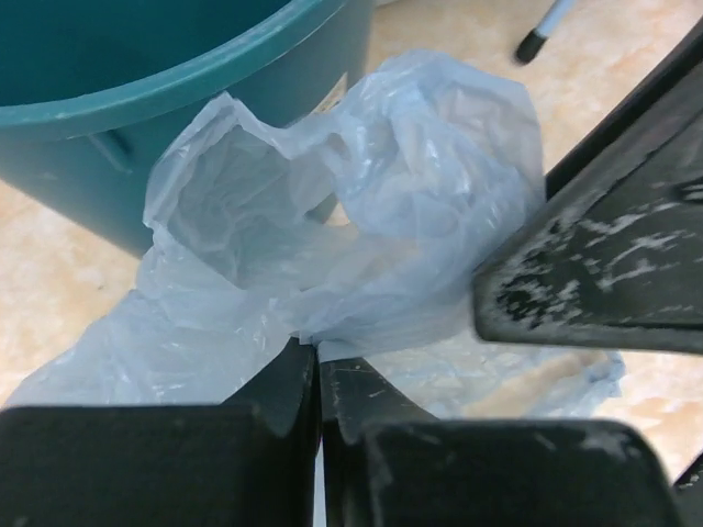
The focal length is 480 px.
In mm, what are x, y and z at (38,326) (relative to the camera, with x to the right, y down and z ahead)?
(-258, 52, 372)

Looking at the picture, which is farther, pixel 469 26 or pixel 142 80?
pixel 469 26

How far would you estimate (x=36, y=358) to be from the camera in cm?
36.5

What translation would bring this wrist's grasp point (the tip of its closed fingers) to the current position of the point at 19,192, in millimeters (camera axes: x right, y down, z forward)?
(-291, -83, 258)

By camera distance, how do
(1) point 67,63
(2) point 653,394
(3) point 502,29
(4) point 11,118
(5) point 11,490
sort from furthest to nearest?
1. (3) point 502,29
2. (2) point 653,394
3. (1) point 67,63
4. (4) point 11,118
5. (5) point 11,490

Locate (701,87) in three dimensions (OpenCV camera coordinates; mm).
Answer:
(49, -25, 69)

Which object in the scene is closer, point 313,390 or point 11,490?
point 11,490

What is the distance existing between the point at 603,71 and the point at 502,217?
0.427 metres

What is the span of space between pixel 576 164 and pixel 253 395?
0.258 feet

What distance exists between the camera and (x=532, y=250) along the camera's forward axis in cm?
10.4

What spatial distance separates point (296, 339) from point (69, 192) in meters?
0.120

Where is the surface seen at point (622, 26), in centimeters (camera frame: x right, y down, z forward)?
(26.1, -22.9, 47.3)

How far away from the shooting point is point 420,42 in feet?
1.520

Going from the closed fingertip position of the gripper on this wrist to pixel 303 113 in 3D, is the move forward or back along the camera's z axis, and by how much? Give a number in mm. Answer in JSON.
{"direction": "forward", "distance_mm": 38}

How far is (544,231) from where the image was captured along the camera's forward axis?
10.1 centimetres

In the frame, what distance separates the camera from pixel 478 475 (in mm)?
31

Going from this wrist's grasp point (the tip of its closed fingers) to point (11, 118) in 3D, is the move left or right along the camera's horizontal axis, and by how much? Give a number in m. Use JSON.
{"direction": "left", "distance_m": 0.081}

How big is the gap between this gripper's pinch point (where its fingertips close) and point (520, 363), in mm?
261

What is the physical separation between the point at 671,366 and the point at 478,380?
0.154 meters

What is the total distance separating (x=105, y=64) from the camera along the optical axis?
35.1 centimetres

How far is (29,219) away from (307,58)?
36.5 cm

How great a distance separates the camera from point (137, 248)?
26.1cm

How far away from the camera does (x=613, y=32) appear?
18.51 inches

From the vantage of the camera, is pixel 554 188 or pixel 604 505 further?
pixel 554 188

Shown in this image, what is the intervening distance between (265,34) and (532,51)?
391 mm

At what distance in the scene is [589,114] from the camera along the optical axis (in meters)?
0.442

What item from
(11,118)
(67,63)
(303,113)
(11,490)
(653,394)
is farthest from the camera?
(653,394)
